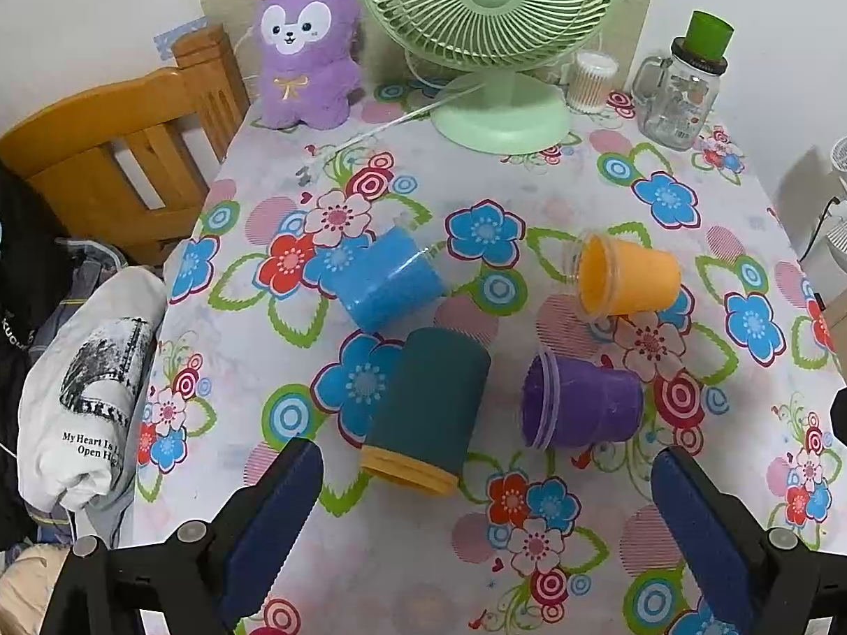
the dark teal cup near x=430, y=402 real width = 63 mm.
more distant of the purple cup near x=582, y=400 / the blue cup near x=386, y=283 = The blue cup.
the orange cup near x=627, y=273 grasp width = 61 mm.
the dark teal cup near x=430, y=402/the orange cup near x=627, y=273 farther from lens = The orange cup.
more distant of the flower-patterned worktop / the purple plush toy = The purple plush toy.
